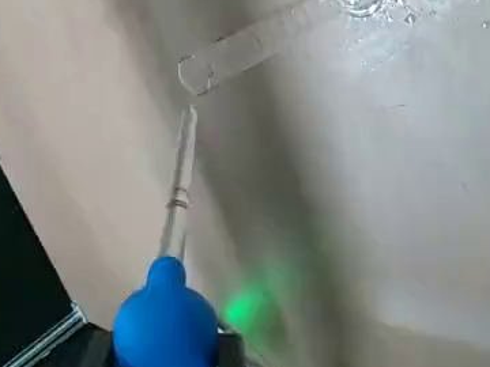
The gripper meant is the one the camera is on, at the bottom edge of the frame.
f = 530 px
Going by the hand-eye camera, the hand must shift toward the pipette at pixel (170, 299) up.
